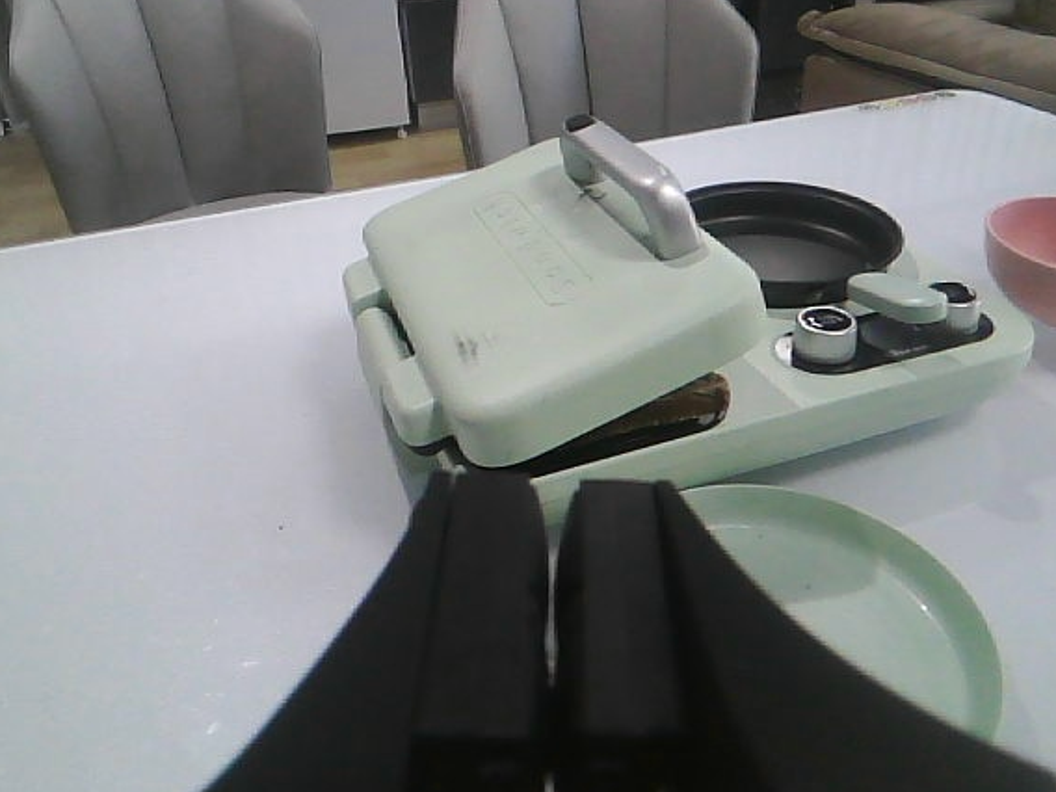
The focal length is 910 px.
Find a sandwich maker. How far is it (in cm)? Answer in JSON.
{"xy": [566, 330], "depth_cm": 43.3}
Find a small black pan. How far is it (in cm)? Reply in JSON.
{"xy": [805, 237], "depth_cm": 65.0}
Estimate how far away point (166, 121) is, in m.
1.616
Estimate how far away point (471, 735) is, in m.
0.073
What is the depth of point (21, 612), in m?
0.440
